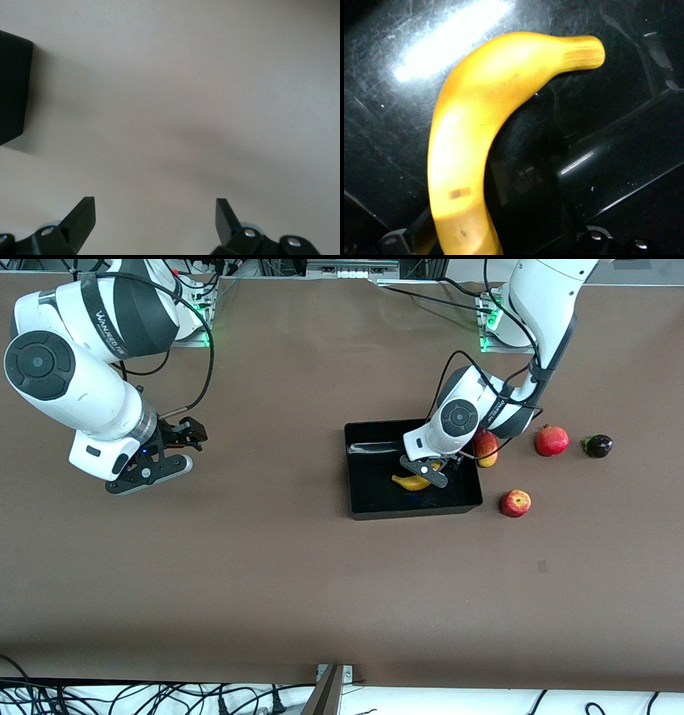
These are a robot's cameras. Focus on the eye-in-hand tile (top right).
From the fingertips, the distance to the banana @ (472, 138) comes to 0.085 metres.
